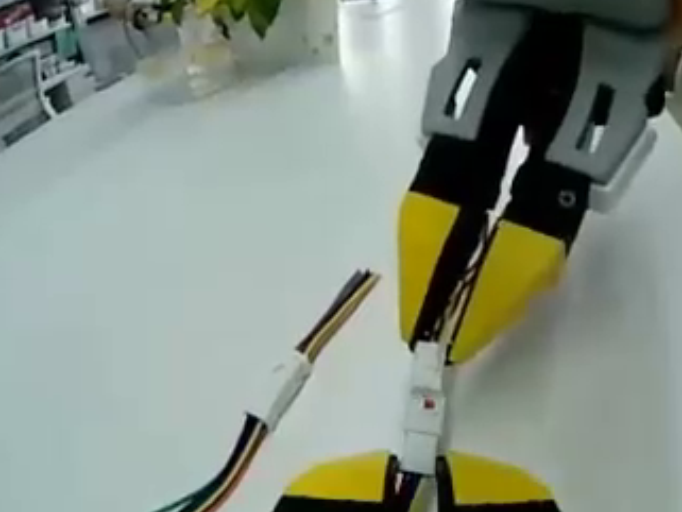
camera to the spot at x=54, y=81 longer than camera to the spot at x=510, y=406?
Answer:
Yes
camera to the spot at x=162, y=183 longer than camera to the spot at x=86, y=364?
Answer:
Yes
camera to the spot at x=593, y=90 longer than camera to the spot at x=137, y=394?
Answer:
No
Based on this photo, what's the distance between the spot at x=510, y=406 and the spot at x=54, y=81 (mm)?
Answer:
3340 millimeters
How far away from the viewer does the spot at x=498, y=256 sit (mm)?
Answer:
129 millimeters
